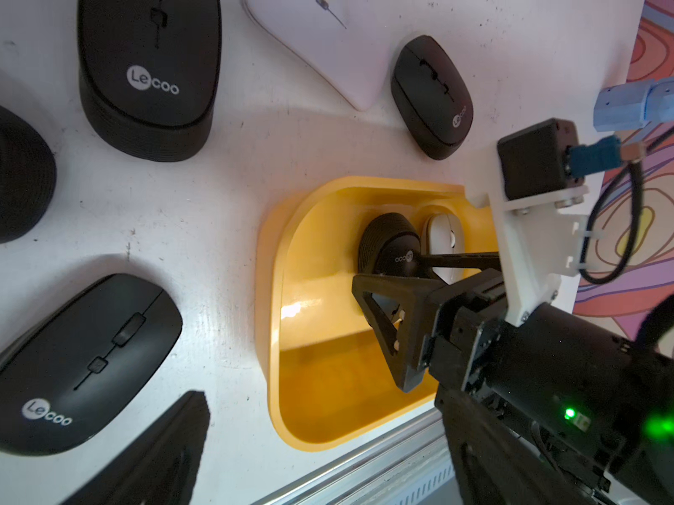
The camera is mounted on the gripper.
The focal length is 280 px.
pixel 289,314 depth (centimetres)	22.2
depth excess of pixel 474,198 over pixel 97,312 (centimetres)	3.3
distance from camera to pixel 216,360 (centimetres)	19.8
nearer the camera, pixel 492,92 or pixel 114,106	pixel 114,106
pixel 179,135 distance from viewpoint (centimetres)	13.7
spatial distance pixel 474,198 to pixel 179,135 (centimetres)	16.4
